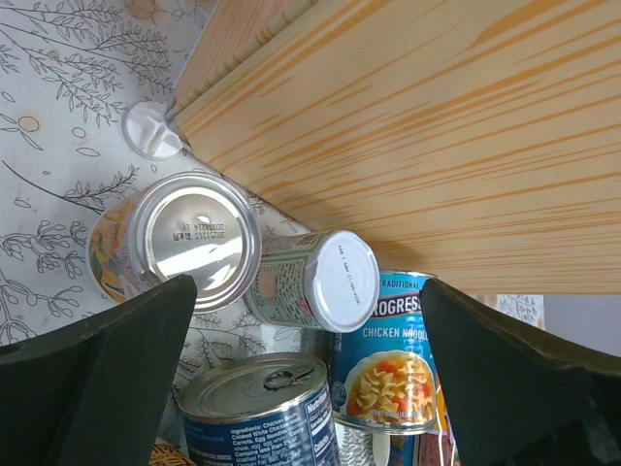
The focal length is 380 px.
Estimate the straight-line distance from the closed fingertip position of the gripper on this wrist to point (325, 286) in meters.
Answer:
0.079

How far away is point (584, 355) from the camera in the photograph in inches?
2.89

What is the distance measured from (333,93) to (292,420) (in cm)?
15.5

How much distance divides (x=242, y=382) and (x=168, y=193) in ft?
0.414

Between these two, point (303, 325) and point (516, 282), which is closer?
point (303, 325)

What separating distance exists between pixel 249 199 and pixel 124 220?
128 millimetres

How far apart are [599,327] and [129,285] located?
0.830 m

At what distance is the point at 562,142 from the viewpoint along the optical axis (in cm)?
15.6

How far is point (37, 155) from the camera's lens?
0.628ft

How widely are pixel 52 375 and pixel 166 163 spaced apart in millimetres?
186

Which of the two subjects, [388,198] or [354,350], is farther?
[354,350]

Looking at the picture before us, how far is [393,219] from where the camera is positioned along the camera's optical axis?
0.851ft

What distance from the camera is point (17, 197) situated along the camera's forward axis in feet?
0.605

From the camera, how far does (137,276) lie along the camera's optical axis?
0.493 feet

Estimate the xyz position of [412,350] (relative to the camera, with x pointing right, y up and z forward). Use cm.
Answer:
(7.0, -7.9, 26.4)

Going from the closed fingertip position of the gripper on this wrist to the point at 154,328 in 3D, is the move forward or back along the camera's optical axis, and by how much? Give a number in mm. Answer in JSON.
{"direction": "back", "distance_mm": 34}

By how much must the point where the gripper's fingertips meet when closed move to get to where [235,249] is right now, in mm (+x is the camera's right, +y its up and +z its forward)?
(-33, 13, 30)

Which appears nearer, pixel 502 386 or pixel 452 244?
pixel 502 386

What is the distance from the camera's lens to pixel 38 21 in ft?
0.649

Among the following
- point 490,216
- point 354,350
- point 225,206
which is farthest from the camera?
point 354,350

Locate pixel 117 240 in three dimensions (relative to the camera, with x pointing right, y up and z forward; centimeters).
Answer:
(-8.2, -0.1, 15.7)

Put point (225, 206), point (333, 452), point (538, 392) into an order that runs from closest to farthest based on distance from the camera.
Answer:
point (538, 392) < point (225, 206) < point (333, 452)

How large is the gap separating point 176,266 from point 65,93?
126mm

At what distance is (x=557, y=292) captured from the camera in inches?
11.99

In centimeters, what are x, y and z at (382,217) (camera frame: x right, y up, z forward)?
(4.8, 1.4, 26.1)

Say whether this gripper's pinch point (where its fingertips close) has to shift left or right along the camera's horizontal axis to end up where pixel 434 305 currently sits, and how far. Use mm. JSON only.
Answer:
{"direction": "right", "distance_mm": 47}

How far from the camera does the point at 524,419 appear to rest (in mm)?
75
